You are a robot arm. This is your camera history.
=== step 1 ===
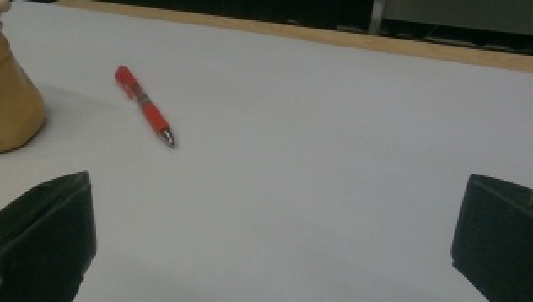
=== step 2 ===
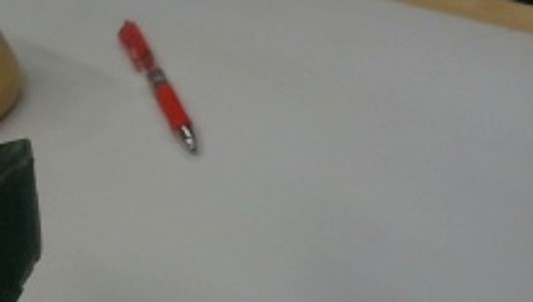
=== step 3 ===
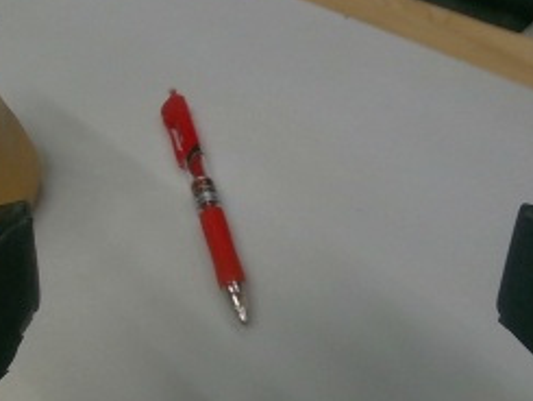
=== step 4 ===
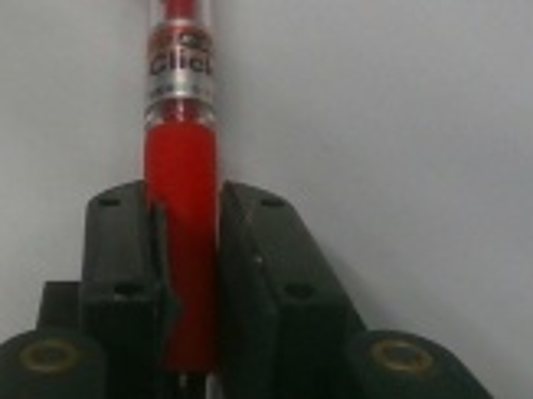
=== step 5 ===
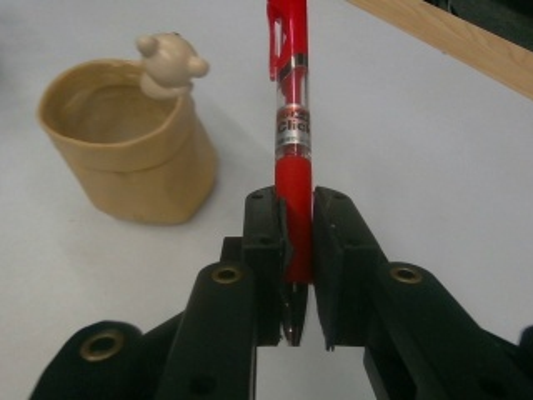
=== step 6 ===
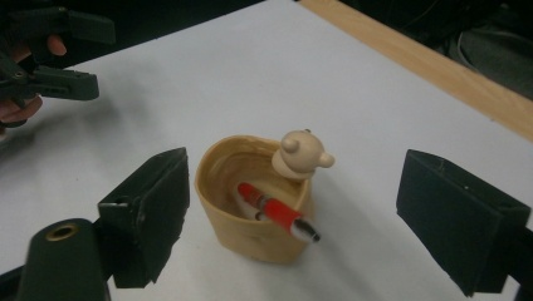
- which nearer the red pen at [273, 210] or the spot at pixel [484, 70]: the red pen at [273, 210]
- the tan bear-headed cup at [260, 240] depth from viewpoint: 177mm
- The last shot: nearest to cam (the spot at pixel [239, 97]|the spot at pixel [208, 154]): the spot at pixel [208, 154]
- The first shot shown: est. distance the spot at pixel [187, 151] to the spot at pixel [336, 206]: 109mm
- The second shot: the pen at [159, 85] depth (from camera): 295mm
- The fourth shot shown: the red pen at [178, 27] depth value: 105mm
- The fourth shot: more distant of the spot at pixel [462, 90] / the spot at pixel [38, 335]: the spot at pixel [462, 90]
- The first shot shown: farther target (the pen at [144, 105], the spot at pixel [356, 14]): the spot at pixel [356, 14]
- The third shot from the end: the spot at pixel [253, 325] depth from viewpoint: 79mm
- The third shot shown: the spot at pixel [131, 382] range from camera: 170mm
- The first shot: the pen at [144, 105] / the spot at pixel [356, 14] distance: 1717mm
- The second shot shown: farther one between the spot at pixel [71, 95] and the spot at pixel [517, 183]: the spot at pixel [71, 95]
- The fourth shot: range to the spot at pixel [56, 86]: 125mm
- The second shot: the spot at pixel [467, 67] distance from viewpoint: 332mm
